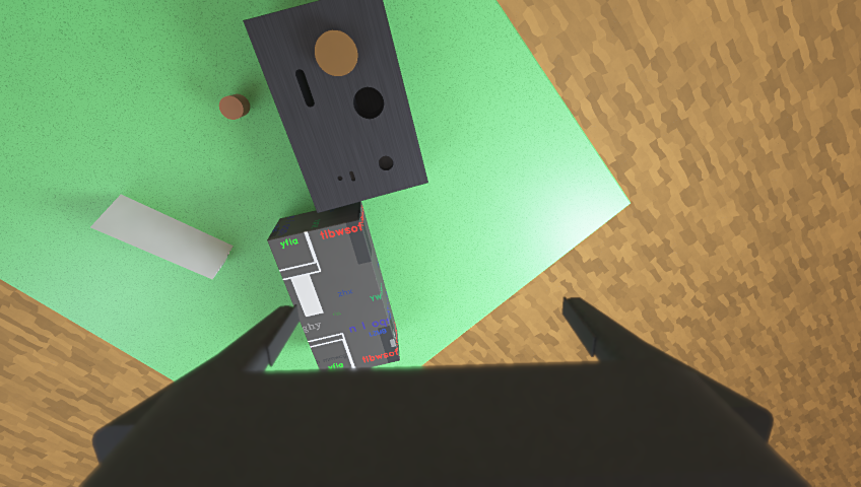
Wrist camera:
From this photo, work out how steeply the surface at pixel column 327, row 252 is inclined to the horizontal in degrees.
0
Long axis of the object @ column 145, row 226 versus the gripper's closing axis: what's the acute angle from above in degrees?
35
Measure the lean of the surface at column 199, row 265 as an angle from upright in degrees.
33
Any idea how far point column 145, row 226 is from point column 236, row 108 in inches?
8
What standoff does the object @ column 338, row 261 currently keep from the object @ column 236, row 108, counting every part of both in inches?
5
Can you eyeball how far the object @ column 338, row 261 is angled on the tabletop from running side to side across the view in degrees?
79
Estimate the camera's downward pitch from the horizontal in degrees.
65
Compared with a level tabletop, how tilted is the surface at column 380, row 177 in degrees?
0
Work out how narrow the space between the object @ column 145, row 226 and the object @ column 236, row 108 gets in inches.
6
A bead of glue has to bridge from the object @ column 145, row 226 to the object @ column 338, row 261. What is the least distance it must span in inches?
3
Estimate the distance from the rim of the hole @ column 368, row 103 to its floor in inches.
2
